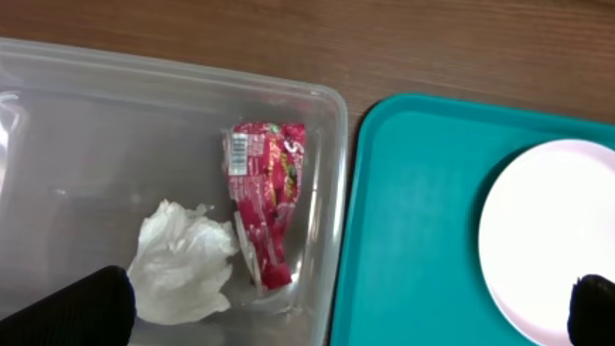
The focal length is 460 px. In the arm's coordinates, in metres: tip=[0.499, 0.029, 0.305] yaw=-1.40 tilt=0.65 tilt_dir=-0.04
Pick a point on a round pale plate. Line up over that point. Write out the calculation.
Round pale plate: pixel (573, 216)
Spot straight below the gripper: (295, 233)
Error right in the image ≈ 0.258 m
Error up in the image ≈ 0.014 m
Image right, in the arm's axes = (cos(yaw), sin(yaw)) = (cos(-1.40), sin(-1.40)) = (0.170, -0.985)
Image up, in the arm's axes = (-sin(yaw), cos(yaw)) = (0.985, 0.170)
Move = error right * image right + error up * image up = 0.258 * (0.170, -0.985) + 0.014 * (0.985, 0.170) = (0.058, -0.252) m
New position = tip + move = (0.499, 0.029) + (0.058, -0.252) = (0.557, -0.223) m
Distance to move = sqrt(0.058^2 + (-0.252)^2) = 0.259 m
Already lined up (within 0.02 m)? 0.259 >= 0.02, so no
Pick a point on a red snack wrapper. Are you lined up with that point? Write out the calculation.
Red snack wrapper: pixel (262, 144)
Spot straight below the gripper: (295, 233)
Error right in the image ≈ -0.030 m
Error up in the image ≈ 0.071 m
Image right, in the arm's axes = (cos(yaw), sin(yaw)) = (cos(-1.40), sin(-1.40)) = (0.170, -0.985)
Image up, in the arm's axes = (-sin(yaw), cos(yaw)) = (0.985, 0.170)
Move = error right * image right + error up * image up = -0.030 * (0.170, -0.985) + 0.071 * (0.985, 0.170) = (0.065, 0.042) m
New position = tip + move = (0.499, 0.029) + (0.065, 0.042) = (0.564, 0.071) m
Distance to move = sqrt(0.065^2 + 0.042^2) = 0.077 m
Lined up (within 0.02 m)? 0.077 >= 0.02, so no
